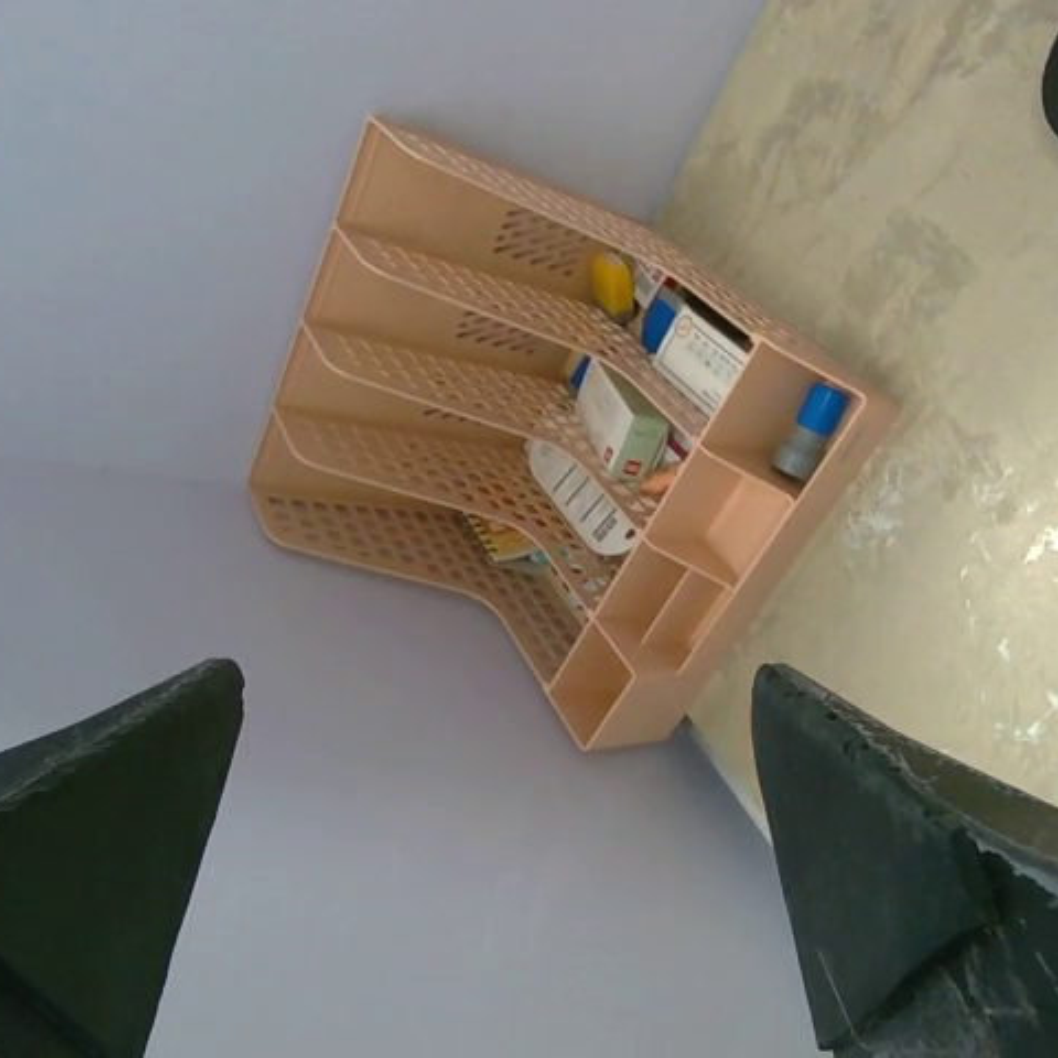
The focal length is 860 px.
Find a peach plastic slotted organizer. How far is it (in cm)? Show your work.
Pixel: (393, 325)
Edges: (313, 287), (770, 591)
Size in pixels = sqrt((770 - 313)**2 + (591 - 287)**2) = 549 px
True size ~ 42.0 cm
Depth = focal length * true size / size in pixels = 860 * 42.0 / 549 = 65.8 cm
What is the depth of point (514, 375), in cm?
78.5
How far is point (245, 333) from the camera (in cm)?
67.4
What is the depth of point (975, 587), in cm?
52.3
